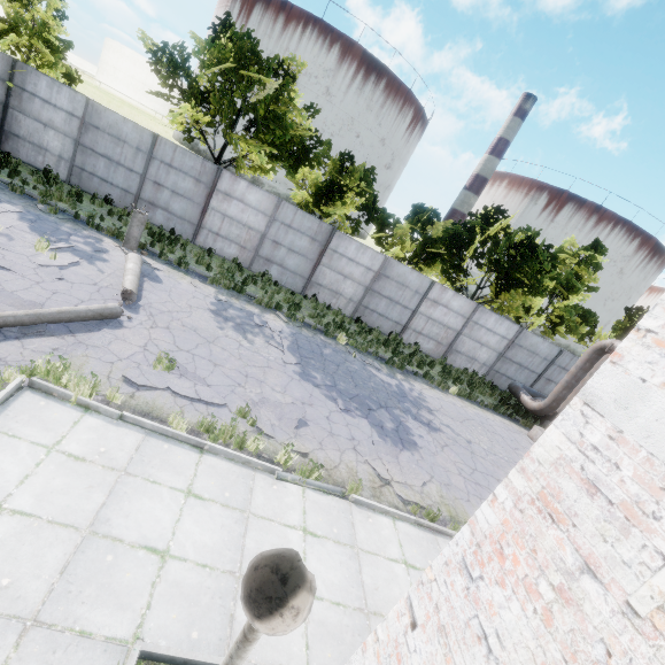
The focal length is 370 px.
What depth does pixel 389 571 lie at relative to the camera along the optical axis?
6289 millimetres

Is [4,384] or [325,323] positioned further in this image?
[325,323]

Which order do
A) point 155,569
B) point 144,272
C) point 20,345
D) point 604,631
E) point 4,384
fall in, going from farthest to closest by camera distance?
point 144,272 > point 20,345 > point 4,384 > point 155,569 > point 604,631

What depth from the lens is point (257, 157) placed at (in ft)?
59.4

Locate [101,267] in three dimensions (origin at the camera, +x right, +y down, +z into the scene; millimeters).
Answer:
(-6881, -1954, 10643)

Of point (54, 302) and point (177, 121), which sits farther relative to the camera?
point (177, 121)

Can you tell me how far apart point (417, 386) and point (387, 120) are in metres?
76.1

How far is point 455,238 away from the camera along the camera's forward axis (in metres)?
21.8

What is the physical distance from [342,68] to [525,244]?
213 ft

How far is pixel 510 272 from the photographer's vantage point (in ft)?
72.0

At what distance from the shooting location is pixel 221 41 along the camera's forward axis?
14994 mm

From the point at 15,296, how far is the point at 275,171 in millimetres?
13739

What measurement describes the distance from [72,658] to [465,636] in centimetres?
363

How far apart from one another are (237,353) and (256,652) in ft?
22.9

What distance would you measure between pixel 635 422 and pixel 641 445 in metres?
0.14

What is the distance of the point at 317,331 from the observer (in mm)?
15151

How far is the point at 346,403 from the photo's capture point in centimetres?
1073

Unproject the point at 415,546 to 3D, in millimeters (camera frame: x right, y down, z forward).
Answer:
(1558, 4066, 7122)

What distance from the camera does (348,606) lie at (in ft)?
17.5

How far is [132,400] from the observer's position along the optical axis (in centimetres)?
669

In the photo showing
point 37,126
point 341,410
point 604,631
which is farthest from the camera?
point 37,126

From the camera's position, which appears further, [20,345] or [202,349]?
[202,349]

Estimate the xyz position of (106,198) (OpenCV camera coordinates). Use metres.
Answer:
(-10.13, -6.01, 15.96)
